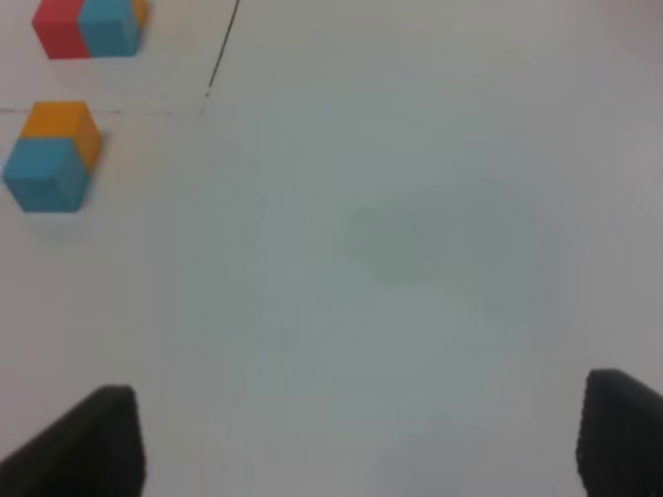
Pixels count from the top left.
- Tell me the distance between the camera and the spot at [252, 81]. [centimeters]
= 51.1
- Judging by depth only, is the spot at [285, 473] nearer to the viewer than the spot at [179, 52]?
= Yes
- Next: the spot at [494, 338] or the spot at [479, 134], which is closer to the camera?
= spot at [494, 338]
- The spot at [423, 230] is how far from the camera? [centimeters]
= 41.6
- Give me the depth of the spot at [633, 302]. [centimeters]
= 37.8
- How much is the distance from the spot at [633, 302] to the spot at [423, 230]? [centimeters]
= 13.2
